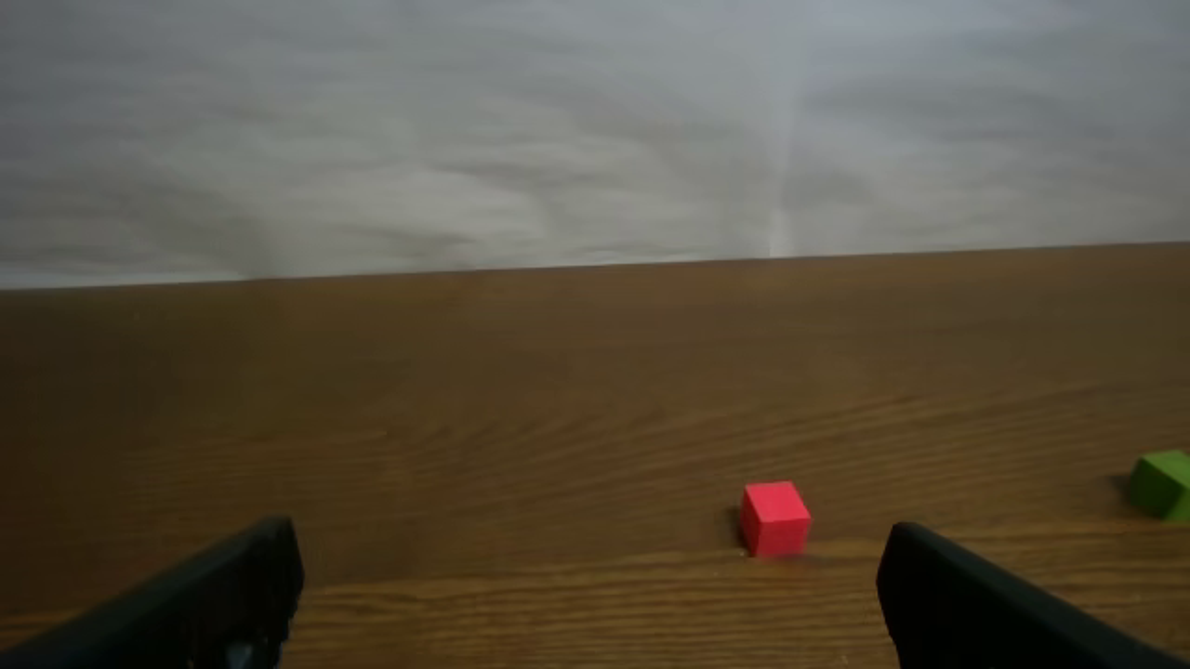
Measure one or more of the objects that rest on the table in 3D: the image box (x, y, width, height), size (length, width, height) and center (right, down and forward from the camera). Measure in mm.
1. red cube: [740, 481, 73, 77], [29, 25, 25], [92, 97, 314] mm

